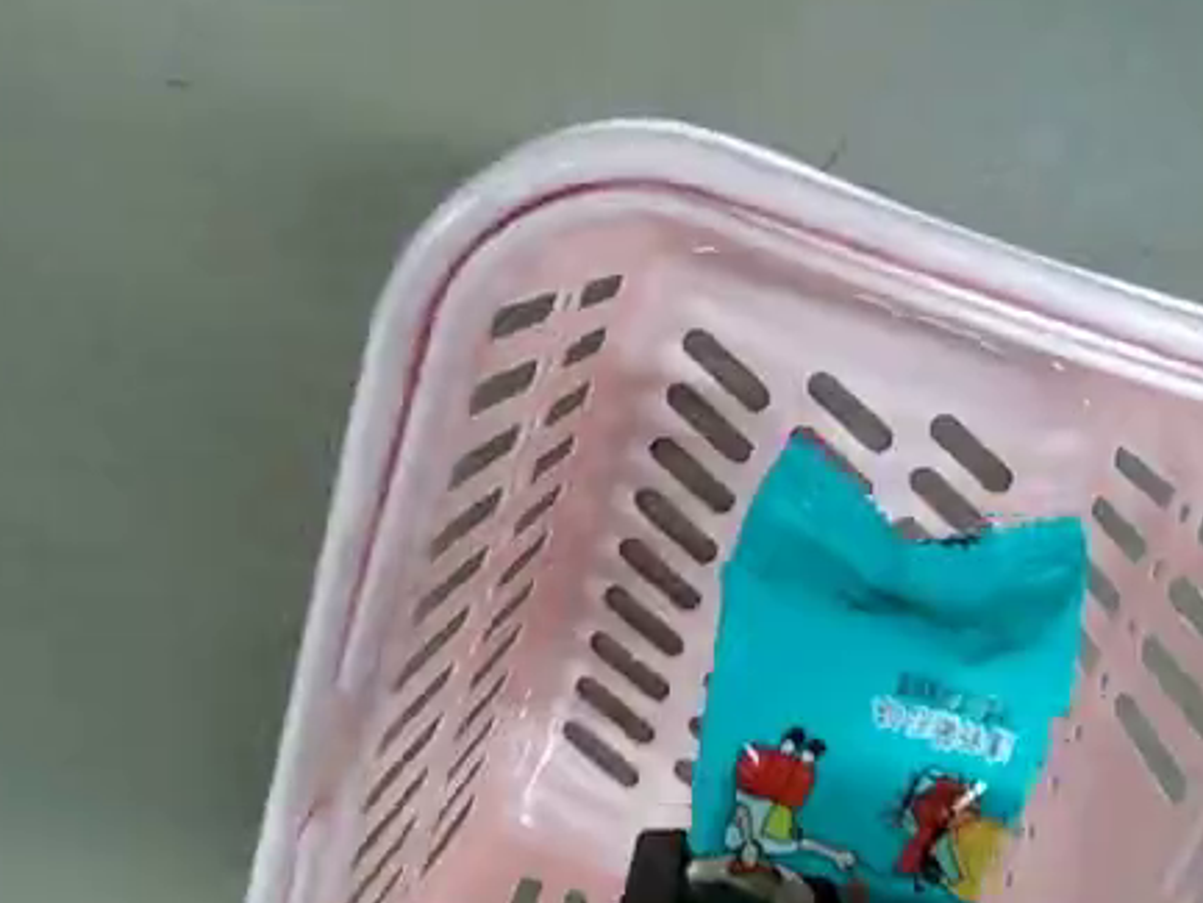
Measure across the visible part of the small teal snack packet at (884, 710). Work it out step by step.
True size ≈ 4.4 cm
Opposite edges: (715, 660), (1044, 759)
Apparent size = sqrt((1044 - 715)^2 + (759 - 660)^2) = 344 px
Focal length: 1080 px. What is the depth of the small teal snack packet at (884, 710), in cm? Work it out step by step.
Depth = focal length * true size / apparent size = 1080 * 4.4 / 344 = 13.8 cm
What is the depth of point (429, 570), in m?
0.231
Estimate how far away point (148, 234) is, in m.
0.337
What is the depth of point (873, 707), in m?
0.138
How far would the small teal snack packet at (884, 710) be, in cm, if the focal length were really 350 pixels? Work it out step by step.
Depth = focal length * true size / apparent size = 350 * 4.4 / 344 = 4.5 cm
